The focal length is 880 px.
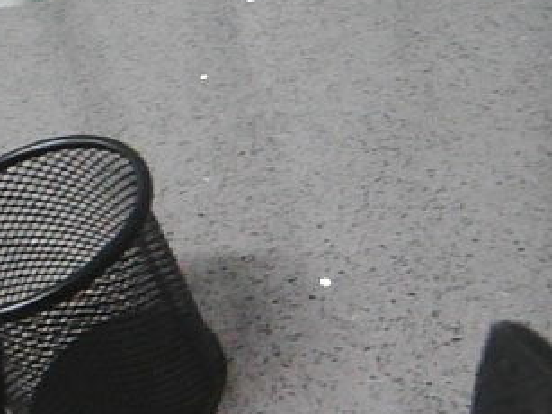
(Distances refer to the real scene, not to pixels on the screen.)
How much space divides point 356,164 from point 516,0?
0.155m

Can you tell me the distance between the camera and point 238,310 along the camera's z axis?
1.236ft

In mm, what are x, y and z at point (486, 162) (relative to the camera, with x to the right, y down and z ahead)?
(96, -20, 405)

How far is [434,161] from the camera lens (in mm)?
416

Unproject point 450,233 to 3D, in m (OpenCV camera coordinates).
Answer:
(0.074, 0.011, 0.378)

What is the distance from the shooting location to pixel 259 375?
1.138 feet

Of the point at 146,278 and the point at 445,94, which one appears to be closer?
the point at 146,278

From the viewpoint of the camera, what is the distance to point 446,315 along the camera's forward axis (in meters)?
0.345

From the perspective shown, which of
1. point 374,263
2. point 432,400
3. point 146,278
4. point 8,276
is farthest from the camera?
point 374,263

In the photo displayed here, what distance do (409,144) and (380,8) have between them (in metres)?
0.138

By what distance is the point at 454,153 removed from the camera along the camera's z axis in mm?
417

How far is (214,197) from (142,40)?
19.1 cm

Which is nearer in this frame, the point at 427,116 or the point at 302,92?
the point at 427,116

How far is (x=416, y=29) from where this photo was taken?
0.506m

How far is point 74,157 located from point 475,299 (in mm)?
164

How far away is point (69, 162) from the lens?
0.333 m

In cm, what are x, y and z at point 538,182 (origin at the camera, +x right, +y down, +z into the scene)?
(11.4, -1.1, 38.7)

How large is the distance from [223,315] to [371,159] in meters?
0.111

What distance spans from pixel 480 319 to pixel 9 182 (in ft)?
0.611

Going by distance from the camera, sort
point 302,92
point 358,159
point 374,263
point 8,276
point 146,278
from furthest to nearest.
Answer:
point 302,92 > point 358,159 > point 374,263 > point 8,276 > point 146,278

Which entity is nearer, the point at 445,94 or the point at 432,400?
the point at 432,400

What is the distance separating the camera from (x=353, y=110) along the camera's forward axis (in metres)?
0.464

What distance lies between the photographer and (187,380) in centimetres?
32.9
